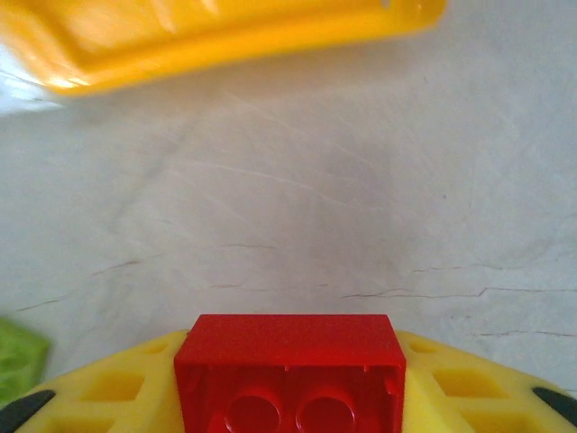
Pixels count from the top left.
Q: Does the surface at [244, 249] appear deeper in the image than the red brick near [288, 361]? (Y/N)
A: Y
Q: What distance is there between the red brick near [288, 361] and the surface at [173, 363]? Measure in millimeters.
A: Looks like 24 mm.
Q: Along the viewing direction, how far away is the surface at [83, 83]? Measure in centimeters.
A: Estimated at 10.8 cm.
